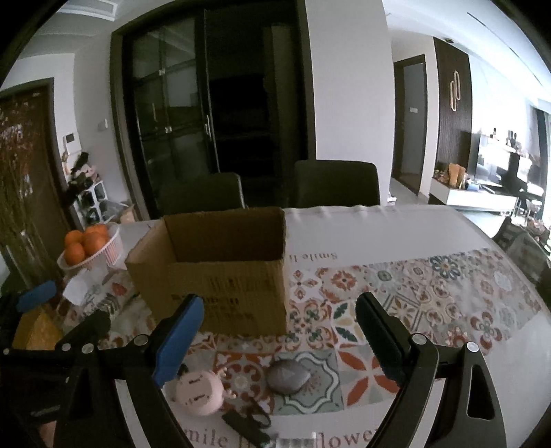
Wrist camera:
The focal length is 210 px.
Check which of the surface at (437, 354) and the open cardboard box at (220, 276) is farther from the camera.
The open cardboard box at (220, 276) is the farther one.
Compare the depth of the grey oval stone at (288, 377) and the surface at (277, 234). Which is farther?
The surface at (277, 234) sits farther back.
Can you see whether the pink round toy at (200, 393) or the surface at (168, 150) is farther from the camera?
My answer is the surface at (168, 150).
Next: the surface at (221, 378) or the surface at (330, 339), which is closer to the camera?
Should be the surface at (221, 378).
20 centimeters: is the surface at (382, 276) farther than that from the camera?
yes
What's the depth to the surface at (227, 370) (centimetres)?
26.1 centimeters.
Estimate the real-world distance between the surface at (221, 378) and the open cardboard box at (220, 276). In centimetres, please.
Best guess: 15.9 centimeters.
